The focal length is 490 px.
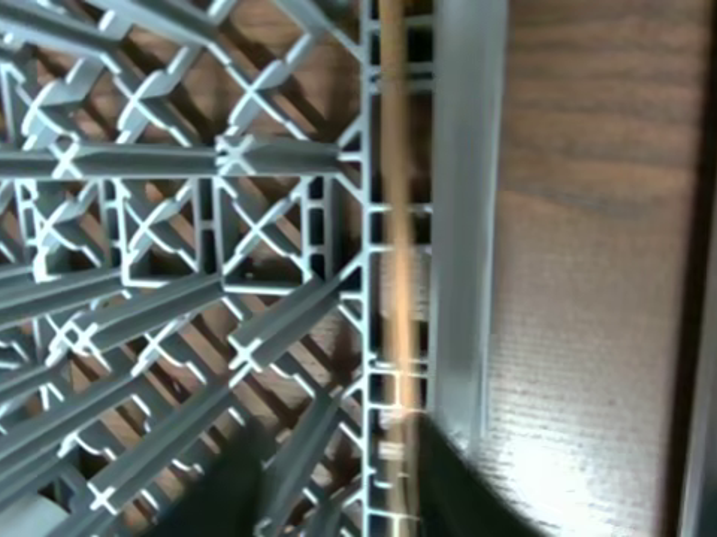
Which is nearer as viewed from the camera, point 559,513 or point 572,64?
point 572,64

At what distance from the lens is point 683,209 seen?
0.598ft

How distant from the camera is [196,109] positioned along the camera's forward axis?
0.211 m

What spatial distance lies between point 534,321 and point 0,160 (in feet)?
0.678

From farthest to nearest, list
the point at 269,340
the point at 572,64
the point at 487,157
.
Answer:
the point at 572,64 > the point at 487,157 > the point at 269,340

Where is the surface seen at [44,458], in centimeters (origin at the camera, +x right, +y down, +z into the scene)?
(-16.9, 10.2, 24.7)

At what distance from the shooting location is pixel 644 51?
17.6 centimetres

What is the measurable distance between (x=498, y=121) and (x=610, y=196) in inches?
2.42

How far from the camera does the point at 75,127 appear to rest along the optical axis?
217mm

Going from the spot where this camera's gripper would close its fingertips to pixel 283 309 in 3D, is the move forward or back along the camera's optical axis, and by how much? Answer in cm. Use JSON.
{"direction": "forward", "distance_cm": 5.7}

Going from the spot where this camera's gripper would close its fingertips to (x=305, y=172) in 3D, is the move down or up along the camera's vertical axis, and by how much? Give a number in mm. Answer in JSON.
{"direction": "up", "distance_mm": 66}

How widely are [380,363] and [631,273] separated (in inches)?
4.02

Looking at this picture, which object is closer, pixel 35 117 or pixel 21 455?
pixel 21 455

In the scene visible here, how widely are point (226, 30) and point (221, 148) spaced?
1.96 inches

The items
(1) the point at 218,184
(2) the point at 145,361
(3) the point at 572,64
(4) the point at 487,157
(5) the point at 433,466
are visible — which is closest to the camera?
(5) the point at 433,466

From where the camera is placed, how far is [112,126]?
0.218m

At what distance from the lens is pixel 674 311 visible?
189mm

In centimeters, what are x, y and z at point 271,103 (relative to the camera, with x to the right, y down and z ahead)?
(-3.5, -6.6, 19.3)

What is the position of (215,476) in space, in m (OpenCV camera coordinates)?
(-0.023, 0.034, 0.076)

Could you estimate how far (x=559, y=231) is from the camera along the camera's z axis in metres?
0.193

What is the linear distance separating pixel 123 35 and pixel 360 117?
11.7 cm

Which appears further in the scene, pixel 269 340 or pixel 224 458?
pixel 269 340

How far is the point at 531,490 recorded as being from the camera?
214 mm

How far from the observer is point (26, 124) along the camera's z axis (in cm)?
20.8

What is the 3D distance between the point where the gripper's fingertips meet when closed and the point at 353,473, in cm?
14.4

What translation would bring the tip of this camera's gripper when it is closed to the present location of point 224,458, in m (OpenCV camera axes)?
(-0.016, -0.001, -0.013)

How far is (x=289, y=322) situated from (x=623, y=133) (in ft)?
0.458
